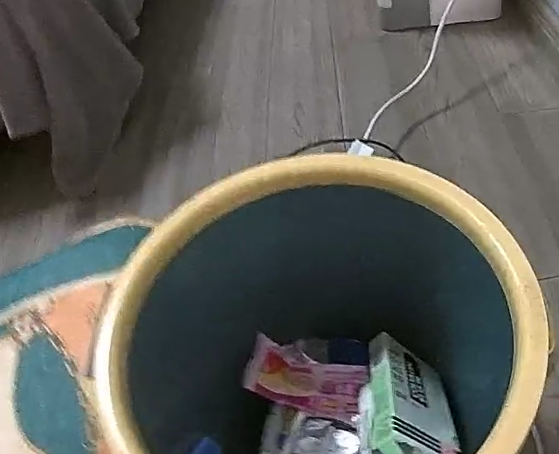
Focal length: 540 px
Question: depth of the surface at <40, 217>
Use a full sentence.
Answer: The distance between the camera and the surface at <40, 217> comes out to 883 millimeters.

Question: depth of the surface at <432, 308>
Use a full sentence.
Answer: The distance between the camera and the surface at <432, 308> comes out to 394 millimeters.

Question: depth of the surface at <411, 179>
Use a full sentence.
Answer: The distance between the camera and the surface at <411, 179> comes out to 341 millimeters.

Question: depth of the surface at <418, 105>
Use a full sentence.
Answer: The distance between the camera and the surface at <418, 105> comes out to 805 millimeters.

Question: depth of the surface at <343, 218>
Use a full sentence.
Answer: The distance between the camera and the surface at <343, 218> comes out to 380 millimeters.

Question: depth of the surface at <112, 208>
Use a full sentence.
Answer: The distance between the camera and the surface at <112, 208> comes out to 837 millimeters.

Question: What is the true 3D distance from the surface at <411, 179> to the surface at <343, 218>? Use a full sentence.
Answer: The actual distance between the surface at <411, 179> and the surface at <343, 218> is close to 61 millimeters.

